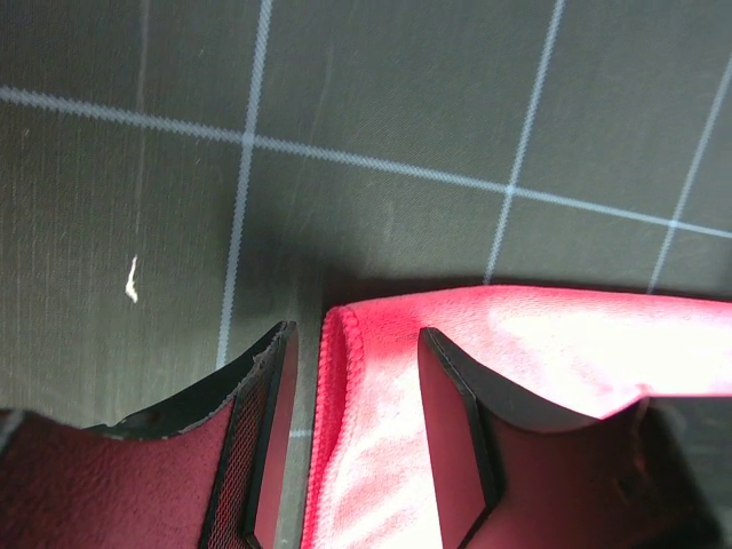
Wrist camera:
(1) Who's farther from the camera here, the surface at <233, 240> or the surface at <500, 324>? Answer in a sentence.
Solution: The surface at <500, 324>, it's more distant.
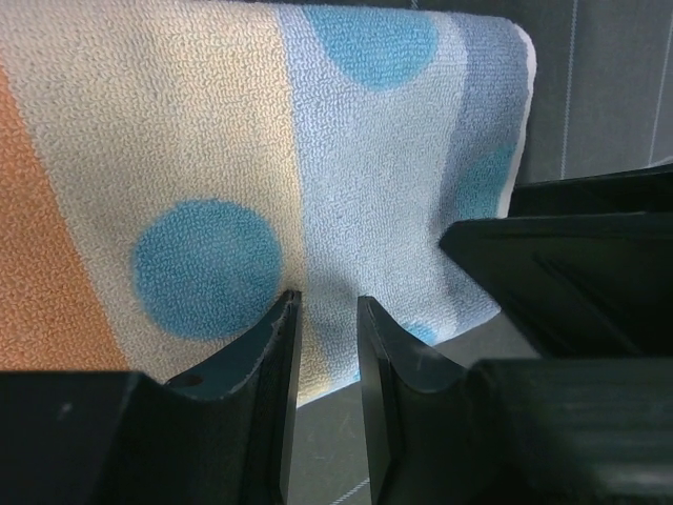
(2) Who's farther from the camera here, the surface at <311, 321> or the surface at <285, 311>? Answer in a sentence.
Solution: The surface at <311, 321>, it's more distant.
